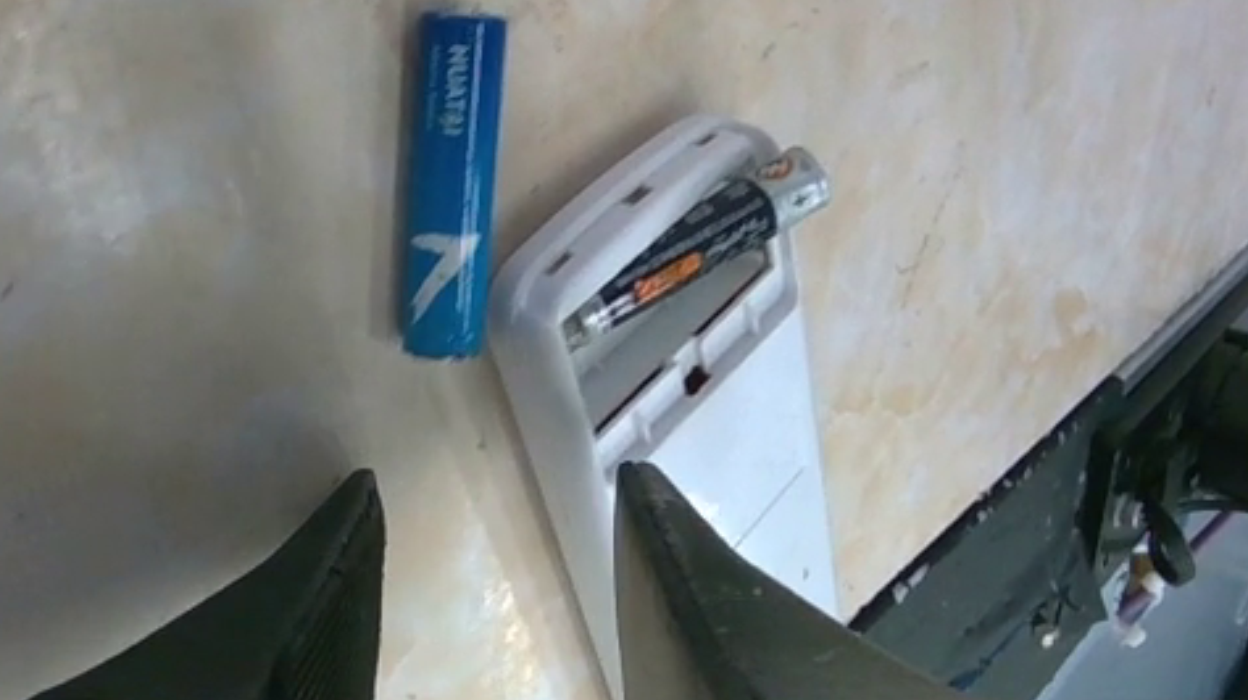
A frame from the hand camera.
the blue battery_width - 1.0 centimetres.
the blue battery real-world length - 4.1 centimetres.
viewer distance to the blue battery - 13.2 centimetres.
